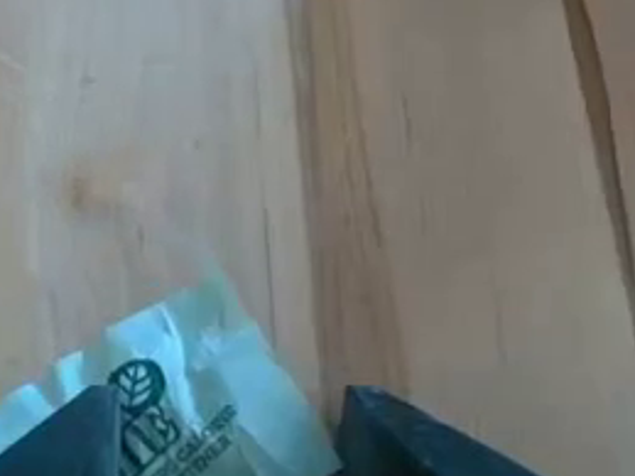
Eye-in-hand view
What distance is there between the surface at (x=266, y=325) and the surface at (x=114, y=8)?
6.1 cm
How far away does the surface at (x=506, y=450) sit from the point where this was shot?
11.2 cm
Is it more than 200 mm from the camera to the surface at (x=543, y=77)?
no
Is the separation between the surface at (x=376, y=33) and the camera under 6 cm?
no
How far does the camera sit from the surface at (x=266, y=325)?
11.6 cm
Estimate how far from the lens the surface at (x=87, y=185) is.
12.3 cm
